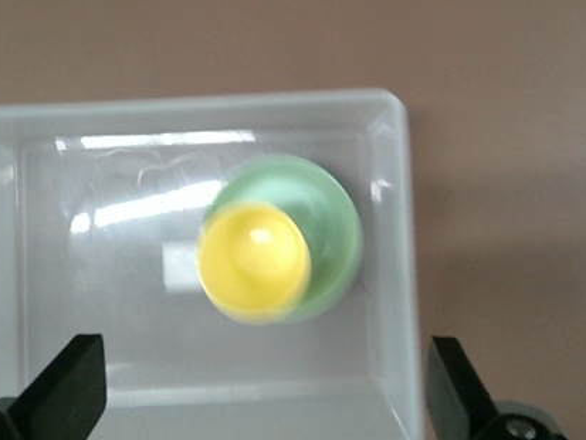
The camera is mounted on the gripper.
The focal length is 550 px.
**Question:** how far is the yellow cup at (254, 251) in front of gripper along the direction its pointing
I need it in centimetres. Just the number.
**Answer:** 20.0

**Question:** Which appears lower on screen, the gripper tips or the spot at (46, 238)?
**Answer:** the gripper tips

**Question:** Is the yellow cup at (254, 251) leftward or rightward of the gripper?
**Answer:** left

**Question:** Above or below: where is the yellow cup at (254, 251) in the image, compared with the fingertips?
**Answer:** above

